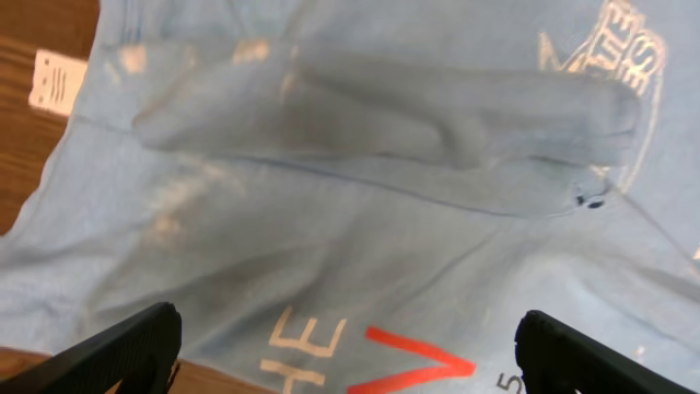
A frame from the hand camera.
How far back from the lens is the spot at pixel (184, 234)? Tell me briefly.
About 0.170 meters.
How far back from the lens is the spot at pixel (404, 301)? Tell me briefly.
About 0.174 meters.
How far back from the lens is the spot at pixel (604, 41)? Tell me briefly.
About 0.155 meters.
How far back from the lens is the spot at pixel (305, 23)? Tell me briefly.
About 0.157 meters.
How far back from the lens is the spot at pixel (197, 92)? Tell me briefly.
About 0.134 meters.
